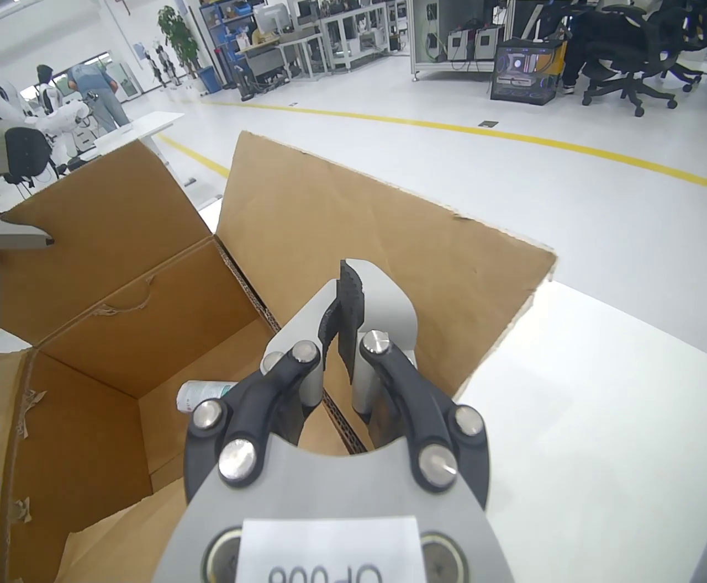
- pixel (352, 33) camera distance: 3790 mm
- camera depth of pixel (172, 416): 353 mm
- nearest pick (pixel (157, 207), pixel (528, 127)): pixel (157, 207)
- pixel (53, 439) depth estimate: 229 mm
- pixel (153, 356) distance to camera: 361 mm
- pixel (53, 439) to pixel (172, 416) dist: 135 mm
